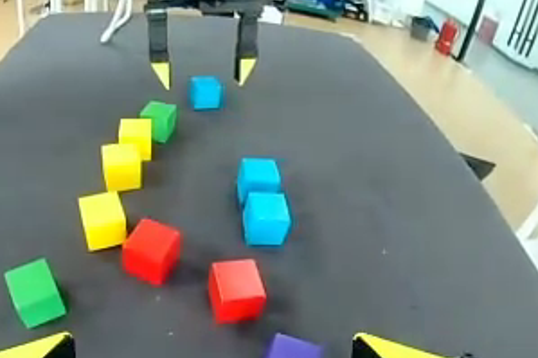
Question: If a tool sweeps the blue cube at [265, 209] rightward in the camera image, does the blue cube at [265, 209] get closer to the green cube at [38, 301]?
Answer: no

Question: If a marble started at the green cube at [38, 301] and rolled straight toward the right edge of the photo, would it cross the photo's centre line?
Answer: yes

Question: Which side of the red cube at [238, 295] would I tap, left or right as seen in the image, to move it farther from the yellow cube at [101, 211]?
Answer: left

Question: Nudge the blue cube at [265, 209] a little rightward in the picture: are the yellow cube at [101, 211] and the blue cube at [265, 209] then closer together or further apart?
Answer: further apart

